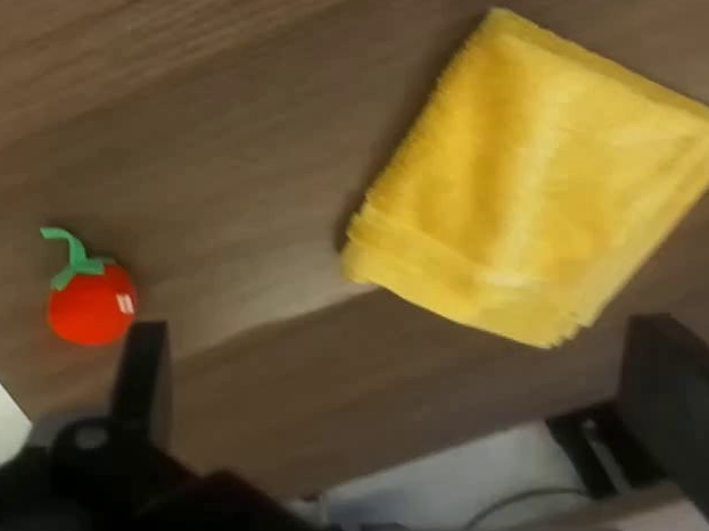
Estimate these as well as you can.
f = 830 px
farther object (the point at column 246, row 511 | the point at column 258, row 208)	the point at column 258, row 208
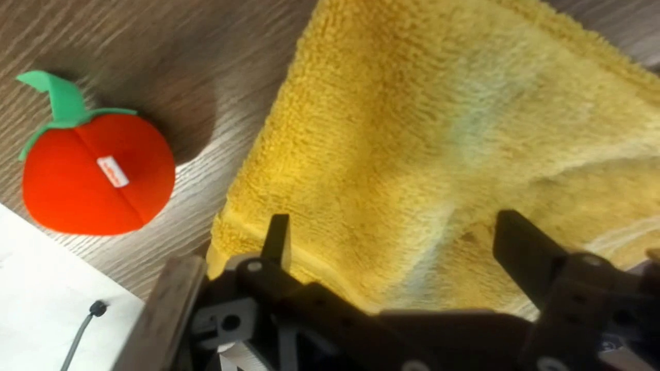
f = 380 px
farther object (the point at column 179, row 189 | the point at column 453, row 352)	the point at column 179, row 189
